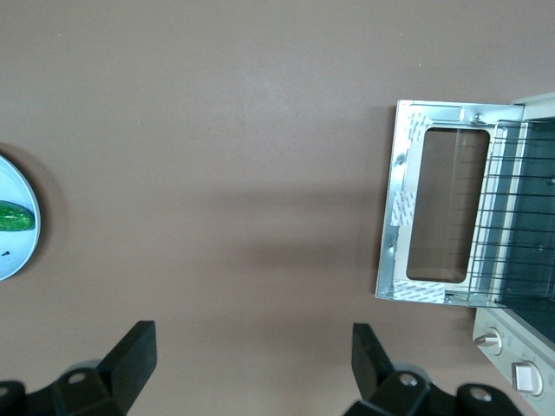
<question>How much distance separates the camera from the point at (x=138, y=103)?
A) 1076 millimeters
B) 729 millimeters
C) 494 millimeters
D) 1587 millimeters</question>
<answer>C)</answer>
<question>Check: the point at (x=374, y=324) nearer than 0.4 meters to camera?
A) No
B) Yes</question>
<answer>A)</answer>
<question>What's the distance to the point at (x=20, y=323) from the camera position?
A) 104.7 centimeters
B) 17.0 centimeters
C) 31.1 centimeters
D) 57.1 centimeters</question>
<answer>D)</answer>
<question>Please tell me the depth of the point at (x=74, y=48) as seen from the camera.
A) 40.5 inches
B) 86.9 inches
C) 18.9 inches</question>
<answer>C)</answer>
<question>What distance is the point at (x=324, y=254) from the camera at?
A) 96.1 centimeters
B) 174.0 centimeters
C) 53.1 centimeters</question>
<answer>C)</answer>
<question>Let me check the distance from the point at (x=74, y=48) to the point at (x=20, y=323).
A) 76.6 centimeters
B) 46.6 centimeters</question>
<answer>B)</answer>
